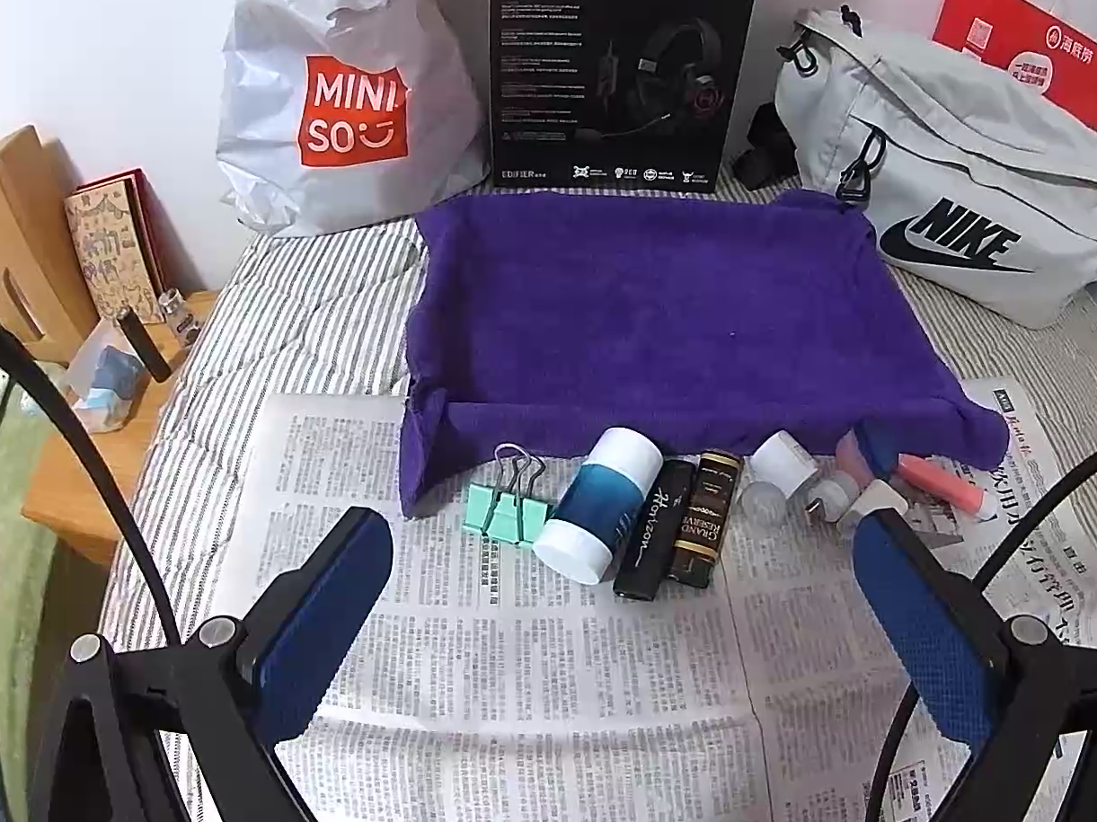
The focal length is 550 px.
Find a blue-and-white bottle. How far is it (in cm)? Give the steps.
Location: (603, 504)
Edge pixels: (561, 574), (648, 438)
Size in pixels = sqrt((648 - 561)**2 + (574 - 438)**2) = 161 px
Real size ~ 8.0 cm
Distance from the camera = focal length * real size / size in pixels = 550 * 8.0 / 161 = 27.3 cm
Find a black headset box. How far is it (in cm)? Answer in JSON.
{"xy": [625, 64], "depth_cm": 40.6}
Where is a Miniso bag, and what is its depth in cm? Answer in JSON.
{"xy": [338, 91], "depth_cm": 32.2}
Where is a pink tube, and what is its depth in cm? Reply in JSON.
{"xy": [940, 481], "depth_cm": 29.4}
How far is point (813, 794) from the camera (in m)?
0.181
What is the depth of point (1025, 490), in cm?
30.0
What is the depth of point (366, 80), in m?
0.319
